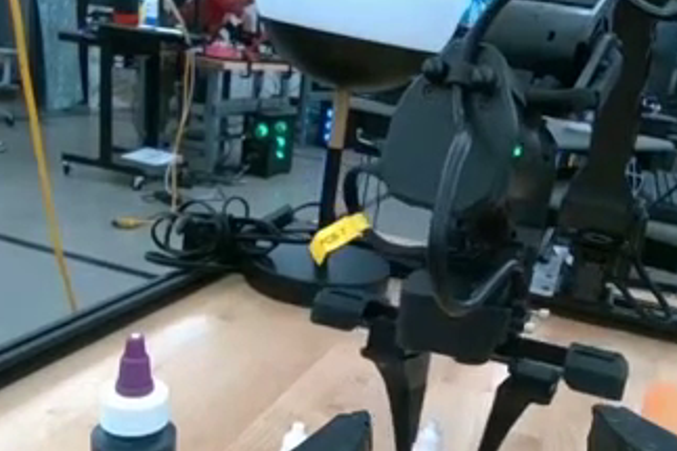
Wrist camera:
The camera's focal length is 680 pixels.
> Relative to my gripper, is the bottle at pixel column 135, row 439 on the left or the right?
left
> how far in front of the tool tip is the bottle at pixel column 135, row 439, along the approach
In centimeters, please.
14.4 cm
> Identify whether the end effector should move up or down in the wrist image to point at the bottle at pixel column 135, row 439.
down
